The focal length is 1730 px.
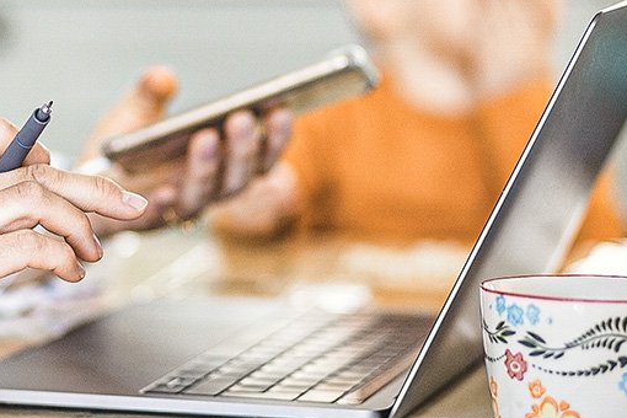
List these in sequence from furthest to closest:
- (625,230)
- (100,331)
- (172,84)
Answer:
(625,230)
(172,84)
(100,331)

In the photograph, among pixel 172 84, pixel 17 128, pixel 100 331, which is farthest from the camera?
pixel 172 84

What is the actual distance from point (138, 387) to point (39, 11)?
7.25ft

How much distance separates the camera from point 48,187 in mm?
869

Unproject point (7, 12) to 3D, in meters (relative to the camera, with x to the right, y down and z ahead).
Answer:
(-0.56, -0.36, 3.11)

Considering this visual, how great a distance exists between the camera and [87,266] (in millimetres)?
1409

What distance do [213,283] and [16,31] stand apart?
6.04ft

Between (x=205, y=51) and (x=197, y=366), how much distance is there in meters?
2.09

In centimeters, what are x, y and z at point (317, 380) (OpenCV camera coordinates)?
(0, 10, 101)

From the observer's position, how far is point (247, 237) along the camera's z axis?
1581 mm

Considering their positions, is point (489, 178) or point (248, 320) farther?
point (489, 178)

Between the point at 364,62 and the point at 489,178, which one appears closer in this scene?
the point at 364,62

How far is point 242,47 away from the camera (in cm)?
308

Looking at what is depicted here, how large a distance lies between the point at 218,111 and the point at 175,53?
188 centimetres

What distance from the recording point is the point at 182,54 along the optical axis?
3109mm

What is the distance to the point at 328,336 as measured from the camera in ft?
3.80

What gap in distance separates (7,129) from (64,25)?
89.6 inches

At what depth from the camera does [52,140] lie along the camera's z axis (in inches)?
127

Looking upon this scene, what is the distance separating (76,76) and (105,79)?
5 centimetres

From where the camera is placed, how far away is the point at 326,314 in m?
1.24

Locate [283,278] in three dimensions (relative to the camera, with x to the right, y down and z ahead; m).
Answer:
(-0.02, 0.06, 1.40)

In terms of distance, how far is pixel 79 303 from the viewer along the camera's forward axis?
4.27ft
